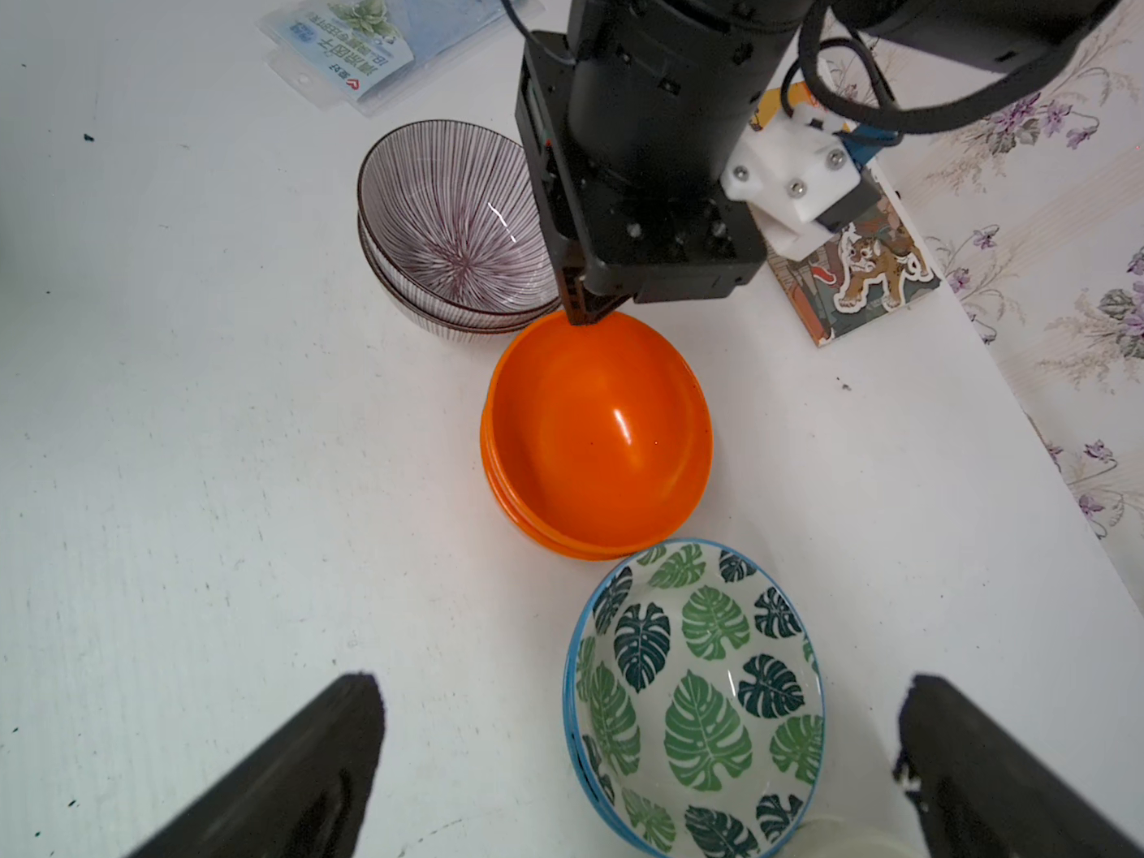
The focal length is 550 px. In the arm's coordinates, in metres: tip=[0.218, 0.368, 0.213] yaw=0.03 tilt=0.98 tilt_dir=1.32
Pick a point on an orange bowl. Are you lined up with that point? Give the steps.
Orange bowl: pixel (600, 418)
Where the gripper would land if lowered vertically: (474, 693)
Error right in the picture ≈ 0.047 m
Error up in the picture ≈ 0.128 m
Picture right, in the arm's axes = (cos(yaw), sin(yaw)) = (cos(0.03), sin(0.03)) = (1.000, 0.030)
Picture up, in the arm's axes = (-sin(yaw), cos(yaw)) = (-0.030, 1.000)
Move = error right × picture right + error up × picture up = 0.047 × (1.000, 0.030) + 0.128 × (-0.030, 1.000) = (0.043, 0.129) m
Goal = tip + move = (0.218, 0.368) + (0.043, 0.129) = (0.261, 0.497) m
Length of the move = √(0.043² + 0.129²) = 0.136 m
Lined up (within 0.02 m)? 0.136 ≥ 0.02, so no
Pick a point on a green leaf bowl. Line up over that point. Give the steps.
Green leaf bowl: pixel (692, 668)
Where the gripper would land if lowered vertically: (474, 693)
Error right in the picture ≈ 0.107 m
Error up in the picture ≈ 0.012 m
Picture right, in the arm's axes = (cos(yaw), sin(yaw)) = (cos(0.03), sin(0.03)) = (1.000, 0.030)
Picture up, in the arm's axes = (-sin(yaw), cos(yaw)) = (-0.030, 1.000)
Move = error right × picture right + error up × picture up = 0.107 × (1.000, 0.030) + 0.012 × (-0.030, 1.000) = (0.107, 0.015) m
Goal = tip + move = (0.218, 0.368) + (0.107, 0.015) = (0.325, 0.383) m
Length of the move = √(0.107² + 0.015²) = 0.108 m
Lined up already (within 0.02 m)? 0.108 ≥ 0.02, so no
